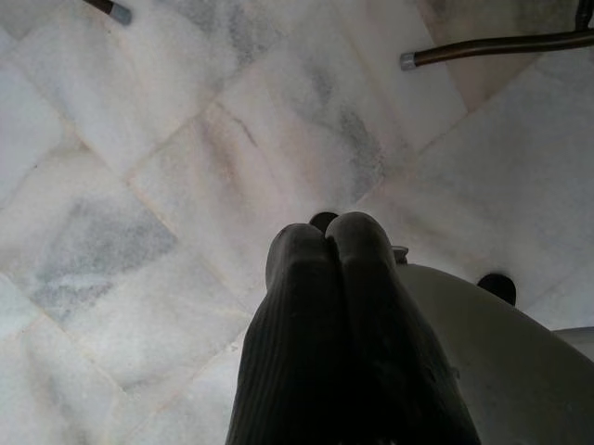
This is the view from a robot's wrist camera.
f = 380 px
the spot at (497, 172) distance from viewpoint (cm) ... 63
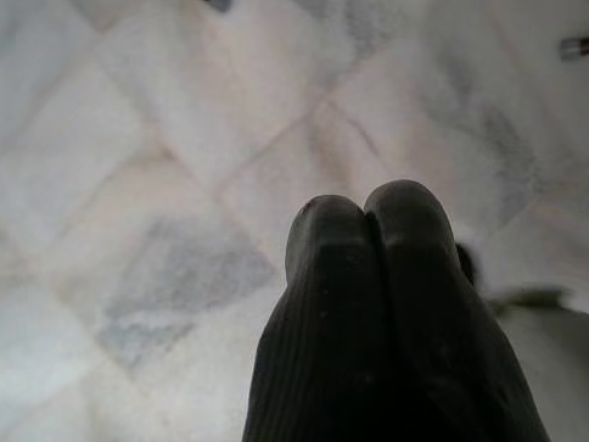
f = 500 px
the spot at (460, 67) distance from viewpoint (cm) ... 63
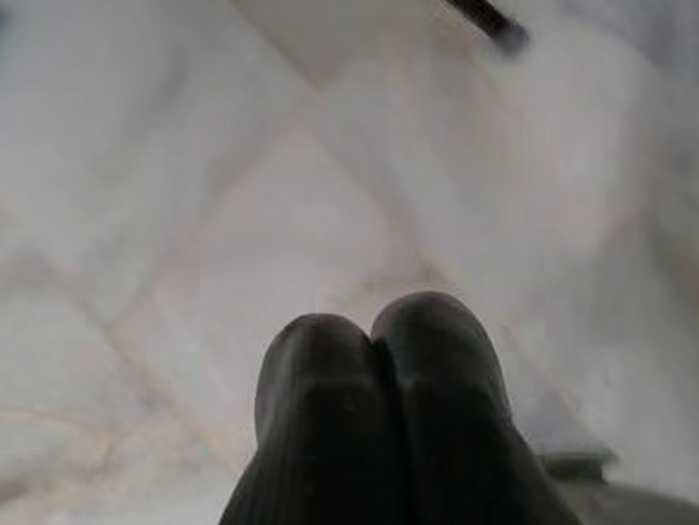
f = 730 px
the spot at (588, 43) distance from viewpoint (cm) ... 69
